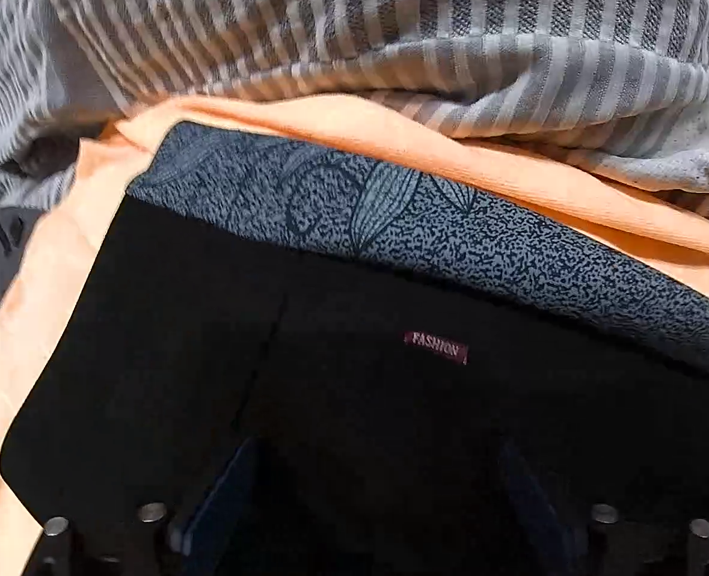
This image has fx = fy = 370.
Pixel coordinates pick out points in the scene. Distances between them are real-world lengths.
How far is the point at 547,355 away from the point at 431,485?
Around 6.2 cm.
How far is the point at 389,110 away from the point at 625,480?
Around 19.0 cm.
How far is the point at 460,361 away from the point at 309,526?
Around 7.6 cm.
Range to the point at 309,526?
Its depth is about 10.1 cm.
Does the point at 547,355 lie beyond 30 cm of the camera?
nope
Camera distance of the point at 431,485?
Estimated at 10.6 cm.
